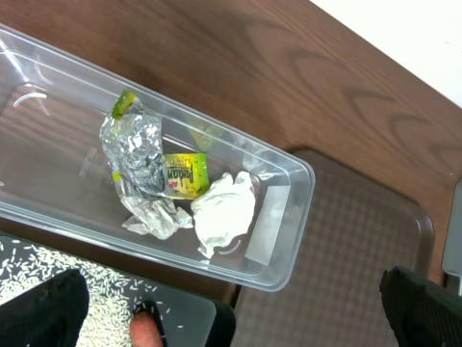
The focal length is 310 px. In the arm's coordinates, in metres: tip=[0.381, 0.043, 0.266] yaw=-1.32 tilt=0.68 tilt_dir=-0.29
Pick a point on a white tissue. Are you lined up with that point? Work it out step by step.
White tissue: at (222, 208)
Going straight down, the gripper lands at: (137, 231)
Gap right in the picture ≈ 0.089 m
Gap up in the picture ≈ 0.026 m
Picture right, in the arm's axes = (cos(yaw), sin(yaw)) = (cos(-1.32), sin(-1.32)) = (0.248, -0.969)
Picture up, in the arm's axes = (-sin(yaw), cos(yaw)) = (0.969, 0.248)
Move = gap right * picture right + gap up * picture up = 0.089 * (0.248, -0.969) + 0.026 * (0.969, 0.248) = (0.047, -0.080) m
New position = tip + move = (0.381, 0.043) + (0.047, -0.080) = (0.428, -0.037) m
Length of the move = sqrt(0.047^2 + (-0.080)^2) = 0.093 m
Lined up (within 0.02 m)? 0.093 >= 0.02, so no
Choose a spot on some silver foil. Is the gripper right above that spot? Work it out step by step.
Silver foil: at (130, 134)
Going straight down, the gripper lands at: (137, 231)
Gap right in the picture ≈ -0.016 m
Gap up in the picture ≈ 0.089 m
Picture right, in the arm's axes = (cos(yaw), sin(yaw)) = (cos(-1.32), sin(-1.32)) = (0.248, -0.969)
Picture up, in the arm's axes = (-sin(yaw), cos(yaw)) = (0.969, 0.248)
Move = gap right * picture right + gap up * picture up = -0.016 * (0.248, -0.969) + 0.089 * (0.969, 0.248) = (0.082, 0.038) m
New position = tip + move = (0.381, 0.043) + (0.082, 0.038) = (0.463, 0.081) m
Length of the move = sqrt(0.082^2 + 0.038^2) = 0.090 m
Lined up (within 0.02 m)? 0.090 >= 0.02, so no
